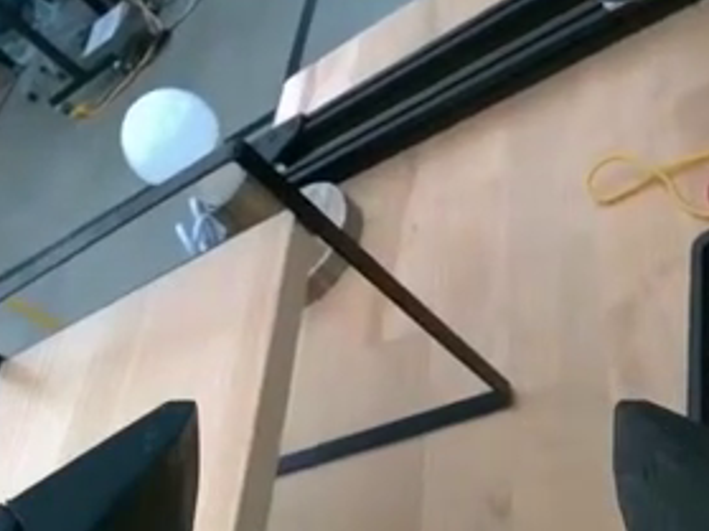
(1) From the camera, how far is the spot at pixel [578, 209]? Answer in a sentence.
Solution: Along the camera's viewing axis, the spot at pixel [578, 209] is 42.0 cm out.
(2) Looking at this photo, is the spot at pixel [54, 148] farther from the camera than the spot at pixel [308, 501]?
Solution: yes
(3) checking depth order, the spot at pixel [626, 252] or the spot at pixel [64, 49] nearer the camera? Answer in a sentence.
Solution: Of the spot at pixel [626, 252] and the spot at pixel [64, 49], the shallower in depth is the spot at pixel [626, 252].
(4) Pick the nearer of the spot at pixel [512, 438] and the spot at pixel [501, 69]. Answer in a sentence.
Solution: Between the spot at pixel [501, 69] and the spot at pixel [512, 438], the nearer to the camera turns out to be the spot at pixel [512, 438].
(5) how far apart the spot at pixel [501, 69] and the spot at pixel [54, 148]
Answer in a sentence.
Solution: The vector from the spot at pixel [501, 69] to the spot at pixel [54, 148] has a length of 418.4 cm.
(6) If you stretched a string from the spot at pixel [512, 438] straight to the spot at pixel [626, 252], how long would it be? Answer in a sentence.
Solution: The spot at pixel [626, 252] lies at a distance from the spot at pixel [512, 438] of about 10.1 cm.
